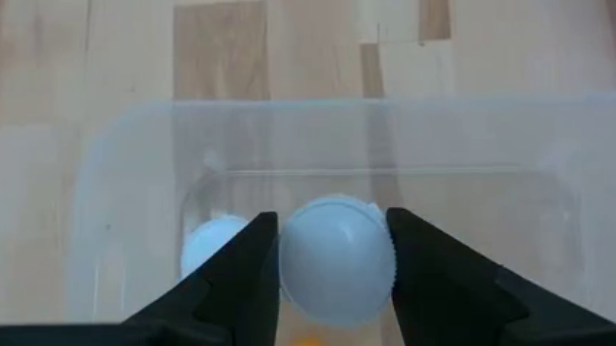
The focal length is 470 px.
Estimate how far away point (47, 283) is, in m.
0.21
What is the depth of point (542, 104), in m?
0.22
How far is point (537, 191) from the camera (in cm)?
21.0
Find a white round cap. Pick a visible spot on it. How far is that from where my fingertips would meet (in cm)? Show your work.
Where the fingertips would meet: at (331, 232), depth ≈ 11.0 cm
White round cap: at (336, 263), depth ≈ 9.7 cm
Forward = object depth - fingertip depth = 9.7 - 11.0 = -1.3 cm
Right of the fingertips ≈ 0.0 cm
Down from the fingertips ≈ 0.4 cm
Straight-line distance = √(forward² + right² + down²) = √((-1.3)² + 0.0² + 0.4²) = 1.4 cm
